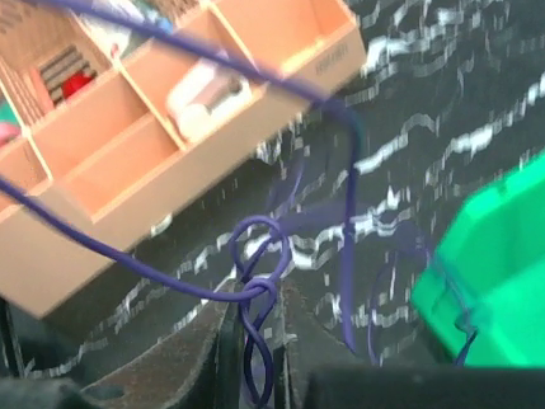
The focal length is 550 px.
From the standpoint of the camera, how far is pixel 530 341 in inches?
10.88

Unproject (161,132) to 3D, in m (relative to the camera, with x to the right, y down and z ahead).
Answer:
(-0.080, -0.052, 0.404)

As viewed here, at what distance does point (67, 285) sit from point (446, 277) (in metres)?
0.274

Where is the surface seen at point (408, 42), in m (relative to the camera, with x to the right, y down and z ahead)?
(0.110, -0.130, 0.446)

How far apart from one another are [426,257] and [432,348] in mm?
58

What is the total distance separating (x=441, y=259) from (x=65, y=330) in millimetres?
270

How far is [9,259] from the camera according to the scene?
36.4cm

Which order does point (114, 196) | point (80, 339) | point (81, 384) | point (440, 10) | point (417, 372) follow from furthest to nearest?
1. point (440, 10)
2. point (114, 196)
3. point (80, 339)
4. point (81, 384)
5. point (417, 372)

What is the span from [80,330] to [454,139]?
0.956 feet

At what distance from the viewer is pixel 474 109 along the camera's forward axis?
38.3cm

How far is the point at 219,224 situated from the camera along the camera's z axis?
0.401 m

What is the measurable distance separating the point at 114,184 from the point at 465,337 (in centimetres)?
26.4

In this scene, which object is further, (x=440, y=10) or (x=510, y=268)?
(x=440, y=10)

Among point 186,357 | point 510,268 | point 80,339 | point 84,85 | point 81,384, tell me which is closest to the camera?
point 186,357

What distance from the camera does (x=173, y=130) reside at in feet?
1.352

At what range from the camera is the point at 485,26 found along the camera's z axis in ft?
1.403

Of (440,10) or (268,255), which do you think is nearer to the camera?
(268,255)

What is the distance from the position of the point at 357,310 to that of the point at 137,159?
19.3 centimetres

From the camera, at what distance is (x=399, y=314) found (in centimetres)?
31.3

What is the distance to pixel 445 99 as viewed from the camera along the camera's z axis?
0.397 m

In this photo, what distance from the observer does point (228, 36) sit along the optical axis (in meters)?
0.406

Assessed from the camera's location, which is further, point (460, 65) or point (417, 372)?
point (460, 65)

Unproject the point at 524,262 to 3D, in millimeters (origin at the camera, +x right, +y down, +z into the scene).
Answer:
(135, 31, 291)
